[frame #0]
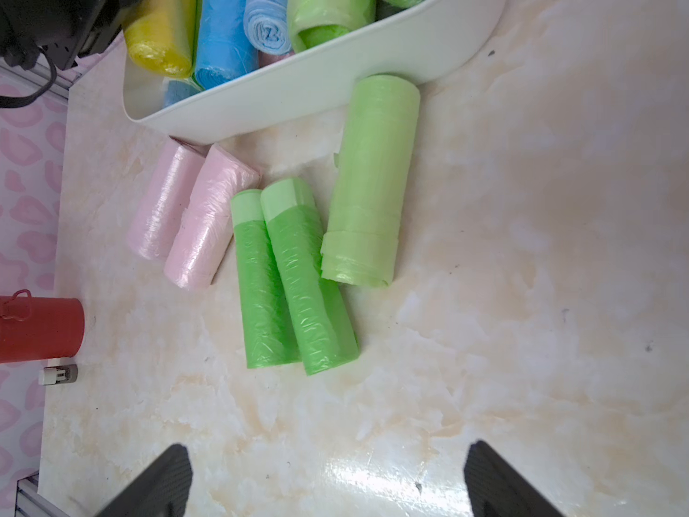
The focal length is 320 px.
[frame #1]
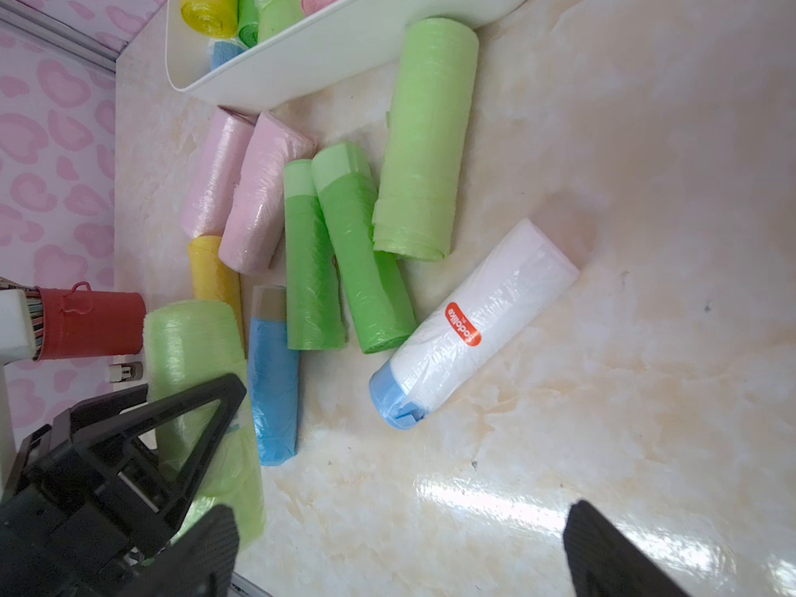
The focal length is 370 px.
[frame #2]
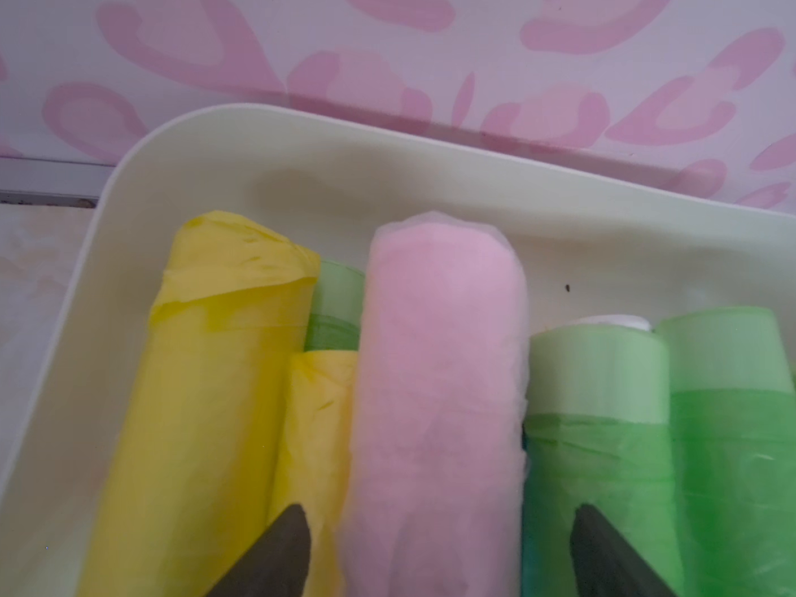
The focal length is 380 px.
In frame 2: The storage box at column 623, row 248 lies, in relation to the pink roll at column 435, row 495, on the right side of it in the image.
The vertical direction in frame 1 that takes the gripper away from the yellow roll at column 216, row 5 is down.
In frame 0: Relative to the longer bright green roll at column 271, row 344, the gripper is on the right.
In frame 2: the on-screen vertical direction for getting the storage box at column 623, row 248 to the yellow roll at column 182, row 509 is down
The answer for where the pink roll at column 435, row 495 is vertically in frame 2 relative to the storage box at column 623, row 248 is down.
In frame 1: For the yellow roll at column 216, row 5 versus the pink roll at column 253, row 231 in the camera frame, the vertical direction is up.
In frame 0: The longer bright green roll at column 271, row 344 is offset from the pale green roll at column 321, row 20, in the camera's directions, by 41 millimeters to the left, 196 millimeters down and 66 millimeters forward.
